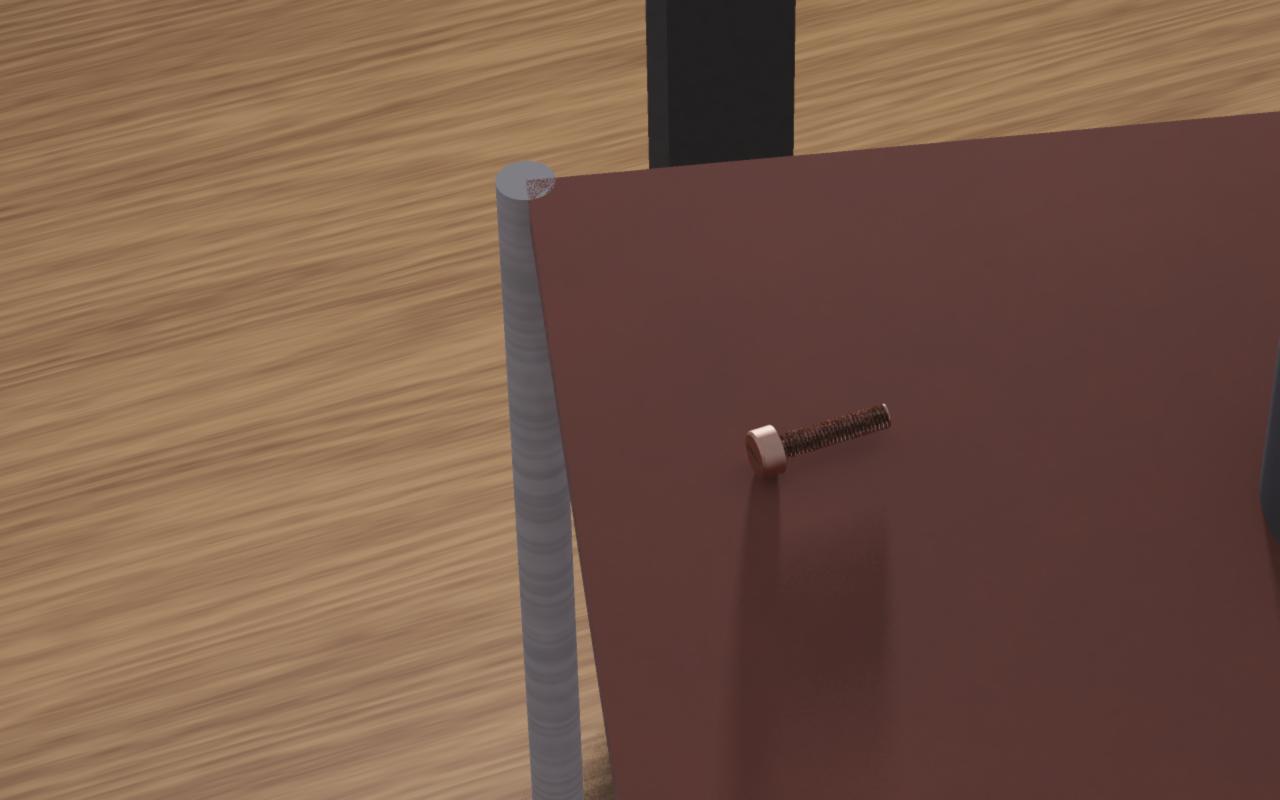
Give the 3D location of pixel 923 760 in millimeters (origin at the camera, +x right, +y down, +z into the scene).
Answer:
(50, 63, 639)

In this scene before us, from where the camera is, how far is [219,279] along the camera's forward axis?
282.4 centimetres

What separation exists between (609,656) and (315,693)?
6.140ft

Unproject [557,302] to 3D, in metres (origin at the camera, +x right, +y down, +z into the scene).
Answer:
(-0.017, -0.020, 0.728)

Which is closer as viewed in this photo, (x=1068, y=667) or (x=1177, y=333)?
(x=1068, y=667)

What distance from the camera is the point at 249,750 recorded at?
2474mm

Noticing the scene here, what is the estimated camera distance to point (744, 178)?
755mm

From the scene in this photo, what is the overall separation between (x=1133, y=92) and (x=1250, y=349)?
228.6 cm

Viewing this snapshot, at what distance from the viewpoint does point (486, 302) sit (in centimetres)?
279.9

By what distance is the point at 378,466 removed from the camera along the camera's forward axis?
267.1 cm

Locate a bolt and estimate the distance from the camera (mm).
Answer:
(809, 438), 689 mm

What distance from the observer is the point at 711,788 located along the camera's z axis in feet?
2.086

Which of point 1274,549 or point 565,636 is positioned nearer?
point 1274,549

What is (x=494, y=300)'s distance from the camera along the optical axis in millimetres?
2801

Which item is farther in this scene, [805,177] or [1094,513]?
[805,177]

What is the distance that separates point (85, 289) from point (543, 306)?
83.77 inches

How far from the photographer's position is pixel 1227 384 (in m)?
0.707

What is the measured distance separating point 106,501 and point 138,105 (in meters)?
0.458
